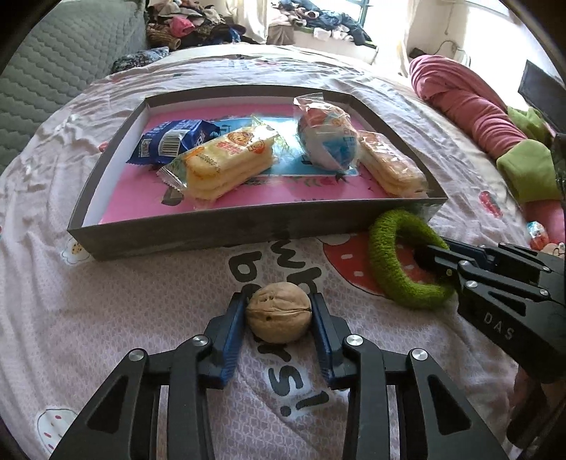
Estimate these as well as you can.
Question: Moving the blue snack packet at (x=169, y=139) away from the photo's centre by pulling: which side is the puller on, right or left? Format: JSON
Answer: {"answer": "left"}

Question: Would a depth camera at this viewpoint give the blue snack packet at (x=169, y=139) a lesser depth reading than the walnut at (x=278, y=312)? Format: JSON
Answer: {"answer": "no"}

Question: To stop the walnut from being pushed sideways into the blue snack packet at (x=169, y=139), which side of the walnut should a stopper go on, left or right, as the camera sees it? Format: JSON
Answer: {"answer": "left"}

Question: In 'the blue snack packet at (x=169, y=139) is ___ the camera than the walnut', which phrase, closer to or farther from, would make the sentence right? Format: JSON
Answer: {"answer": "farther from"}

